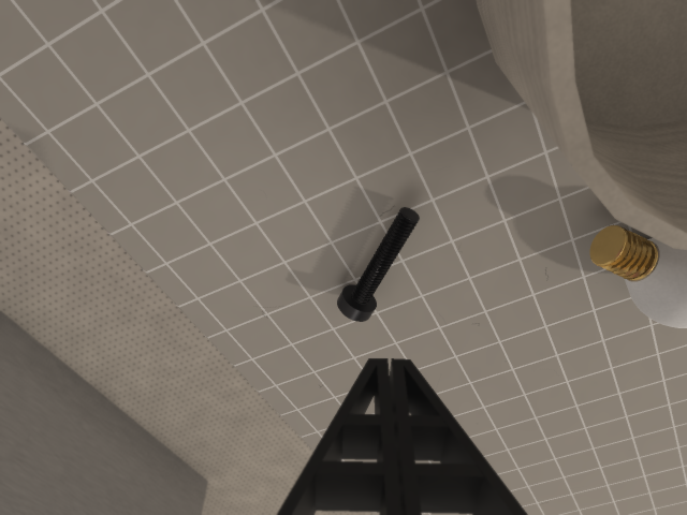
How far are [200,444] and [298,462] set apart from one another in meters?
0.265

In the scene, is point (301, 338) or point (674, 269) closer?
point (674, 269)

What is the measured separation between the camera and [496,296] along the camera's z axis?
17.2cm

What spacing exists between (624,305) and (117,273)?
1.030 metres

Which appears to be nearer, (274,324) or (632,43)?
(632,43)

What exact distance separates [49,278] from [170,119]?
1.073m

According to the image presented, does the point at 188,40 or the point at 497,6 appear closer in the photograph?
the point at 497,6

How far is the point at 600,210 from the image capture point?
153mm

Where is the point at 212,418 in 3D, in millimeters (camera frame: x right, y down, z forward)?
(-324, 398, 1340)

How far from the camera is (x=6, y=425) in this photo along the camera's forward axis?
3.376 ft

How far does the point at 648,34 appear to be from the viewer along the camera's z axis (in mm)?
121

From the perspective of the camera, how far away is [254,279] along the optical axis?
0.166m

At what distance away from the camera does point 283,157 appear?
0.141m

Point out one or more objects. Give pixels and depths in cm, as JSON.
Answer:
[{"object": "bolt", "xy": [362, 294], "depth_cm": 16.0}, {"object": "bulb", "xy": [646, 273], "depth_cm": 14.2}]

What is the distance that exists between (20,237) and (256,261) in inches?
40.05

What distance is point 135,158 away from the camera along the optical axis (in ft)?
0.462

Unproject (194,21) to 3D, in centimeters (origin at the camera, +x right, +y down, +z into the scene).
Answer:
(-3.3, -5.2, 12.1)

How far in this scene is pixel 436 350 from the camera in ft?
0.610
